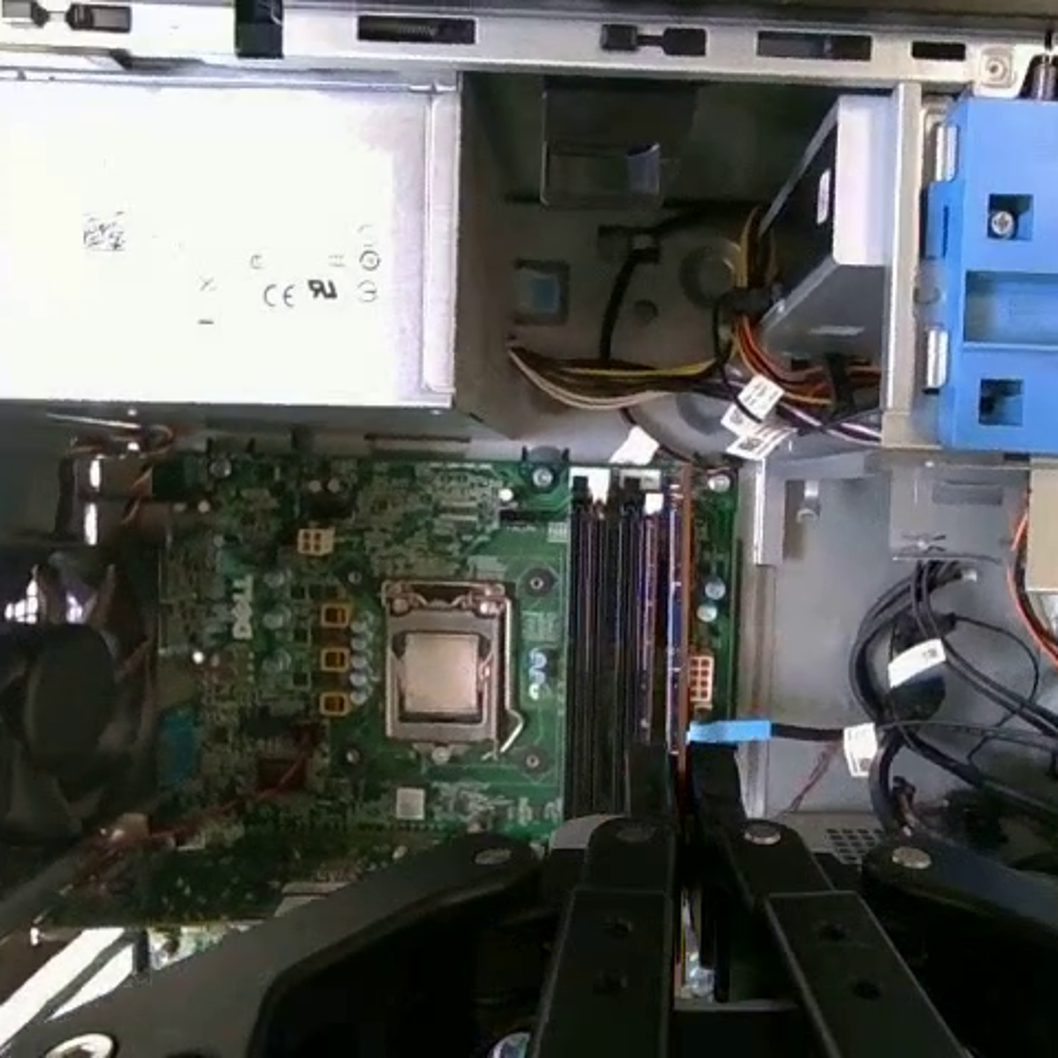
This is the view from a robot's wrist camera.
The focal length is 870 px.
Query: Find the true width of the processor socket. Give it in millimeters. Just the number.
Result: 49
